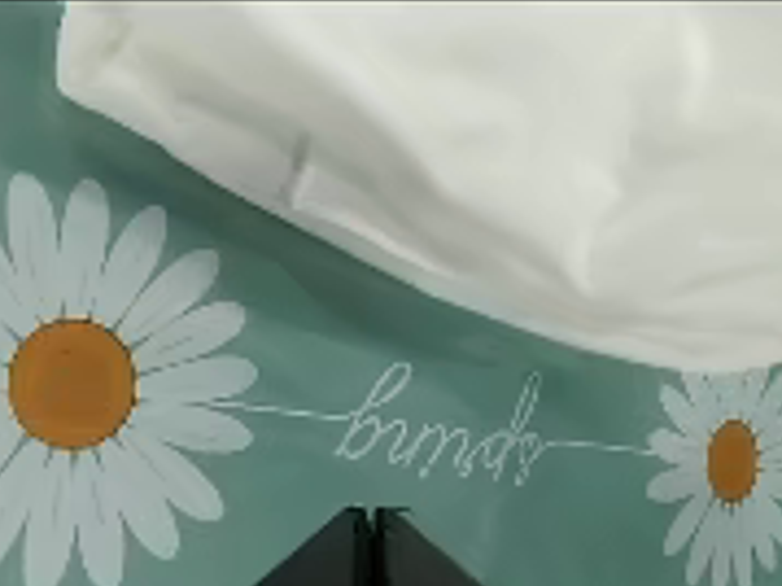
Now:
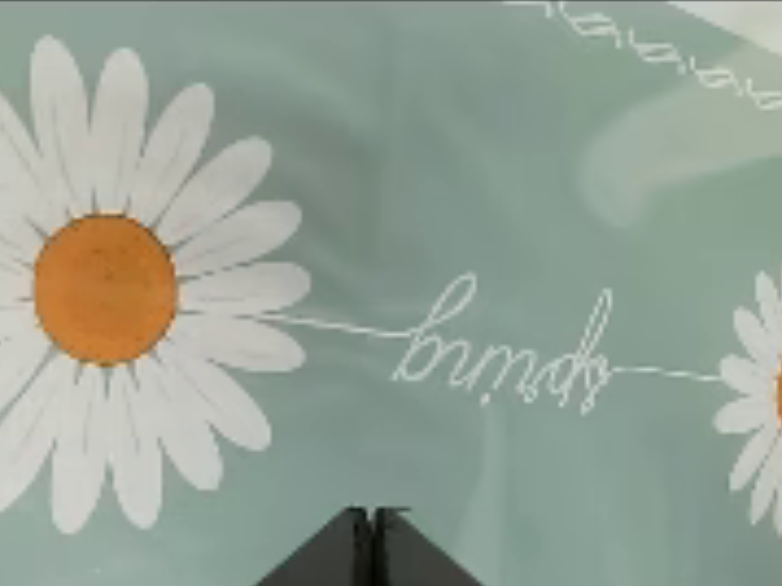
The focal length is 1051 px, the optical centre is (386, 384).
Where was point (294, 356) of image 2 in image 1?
[243, 437]
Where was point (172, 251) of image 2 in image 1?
[132, 350]
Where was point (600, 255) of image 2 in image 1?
[527, 342]
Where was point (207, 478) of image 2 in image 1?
[165, 547]
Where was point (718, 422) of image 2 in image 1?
[650, 491]
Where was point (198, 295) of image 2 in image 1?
[155, 386]
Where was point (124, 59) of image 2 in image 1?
[88, 187]
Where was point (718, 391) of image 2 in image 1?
[648, 462]
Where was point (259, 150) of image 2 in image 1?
[208, 260]
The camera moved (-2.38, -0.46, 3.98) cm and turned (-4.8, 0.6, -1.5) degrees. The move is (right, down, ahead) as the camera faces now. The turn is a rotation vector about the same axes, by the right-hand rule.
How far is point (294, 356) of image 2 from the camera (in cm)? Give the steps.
Match in image 1: (243, 437)
Lens distortion: small
With the camera's turn undone = (243, 437) rotated by (4.8, -0.6, 1.5) degrees = (232, 345)
Parallax in x = 232 - 294 = -62 px
Pixels from centre = 232 - 386 = -154 px
Depth = (focal length * move right - pixels from centre * move ahead) / parallax = (1051 * (-2.38) - (-154) * 3.98) / (-62) = (-2501.38 - (-612.92)) / (-62) = -1888.46 / (-62) = 30.5 cm
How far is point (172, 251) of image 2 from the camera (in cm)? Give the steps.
Match in image 1: (132, 350)
Lens distortion: small
With the camera's turn undone = (132, 350) rotated by (4.8, -0.6, 1.5) degrees = (121, 254)
Parallax in x = 121 - 172 = -51 px
Pixels from centre = 121 - 386 = -265 px
Depth = (focal length * move right - pixels from centre * move ahead) / parallax = (1051 * (-2.38) - (-265) * 3.98) / (-51) = (-2501.38 - (-1054.7)) / (-51) = -1446.68 / (-51) = 28.4 cm
